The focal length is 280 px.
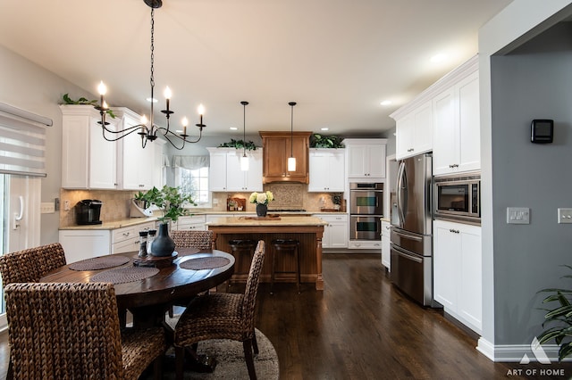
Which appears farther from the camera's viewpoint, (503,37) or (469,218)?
(469,218)

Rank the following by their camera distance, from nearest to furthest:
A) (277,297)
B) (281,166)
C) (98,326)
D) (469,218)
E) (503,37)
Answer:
1. (98,326)
2. (503,37)
3. (469,218)
4. (277,297)
5. (281,166)

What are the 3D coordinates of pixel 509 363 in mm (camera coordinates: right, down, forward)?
(1684, 1308, 2090)

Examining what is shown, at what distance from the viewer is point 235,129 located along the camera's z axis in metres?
6.02

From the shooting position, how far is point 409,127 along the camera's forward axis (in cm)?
361

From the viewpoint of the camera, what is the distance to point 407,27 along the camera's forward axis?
230cm

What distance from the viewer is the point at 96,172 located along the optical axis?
11.7ft

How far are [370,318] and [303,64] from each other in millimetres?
2745

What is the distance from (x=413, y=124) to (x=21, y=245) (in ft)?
15.1

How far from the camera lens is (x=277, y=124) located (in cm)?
552

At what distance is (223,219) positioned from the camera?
14.0 feet

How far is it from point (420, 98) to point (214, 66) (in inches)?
94.8

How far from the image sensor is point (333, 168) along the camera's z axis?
6141 mm

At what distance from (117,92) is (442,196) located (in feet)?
14.0

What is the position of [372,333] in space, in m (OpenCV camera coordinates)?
(0.79, 1.32, 2.55)

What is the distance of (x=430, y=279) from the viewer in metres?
3.10

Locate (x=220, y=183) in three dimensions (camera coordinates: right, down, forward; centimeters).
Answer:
(-146, -15, 618)

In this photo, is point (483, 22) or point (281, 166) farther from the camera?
point (281, 166)

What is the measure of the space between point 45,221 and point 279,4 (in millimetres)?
3359

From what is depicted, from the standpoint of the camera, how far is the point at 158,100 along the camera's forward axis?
407 centimetres

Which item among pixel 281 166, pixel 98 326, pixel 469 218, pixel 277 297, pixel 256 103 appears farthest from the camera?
pixel 281 166

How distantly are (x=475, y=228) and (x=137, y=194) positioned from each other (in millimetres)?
4978

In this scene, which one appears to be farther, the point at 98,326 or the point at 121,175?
the point at 121,175
